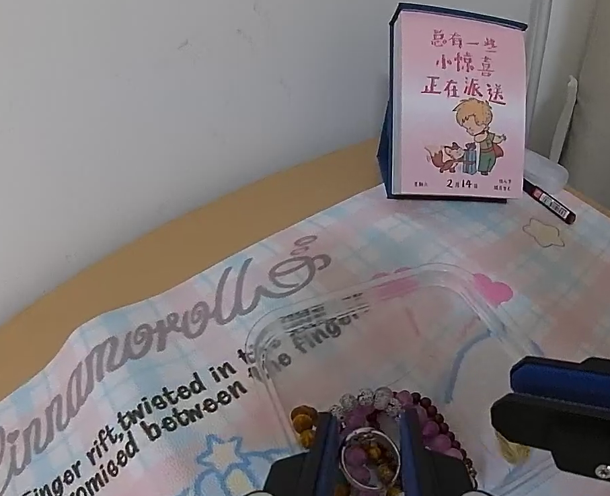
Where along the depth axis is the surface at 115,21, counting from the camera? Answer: 237 millimetres
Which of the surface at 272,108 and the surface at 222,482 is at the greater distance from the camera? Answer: the surface at 272,108
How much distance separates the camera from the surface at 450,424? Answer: 185 millimetres
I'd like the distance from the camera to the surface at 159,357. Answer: 219 millimetres
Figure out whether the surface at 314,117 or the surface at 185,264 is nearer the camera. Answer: the surface at 185,264
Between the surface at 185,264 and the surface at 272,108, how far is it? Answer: 157 millimetres
